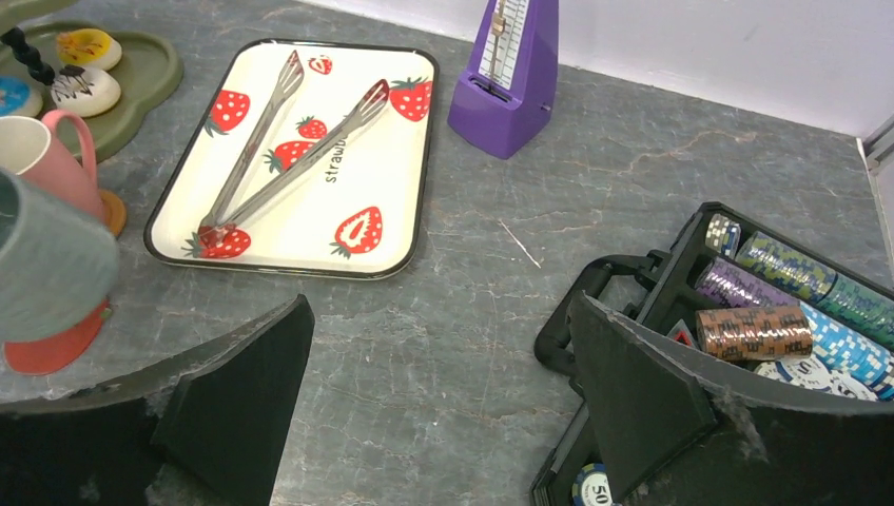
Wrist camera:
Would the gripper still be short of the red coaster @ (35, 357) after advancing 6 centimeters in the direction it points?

Yep.

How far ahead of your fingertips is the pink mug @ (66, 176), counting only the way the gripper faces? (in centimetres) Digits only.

21.5

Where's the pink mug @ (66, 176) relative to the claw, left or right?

left

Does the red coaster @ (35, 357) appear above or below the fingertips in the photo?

Below.

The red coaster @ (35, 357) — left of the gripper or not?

Yep.

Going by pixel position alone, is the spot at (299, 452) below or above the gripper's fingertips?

Below.

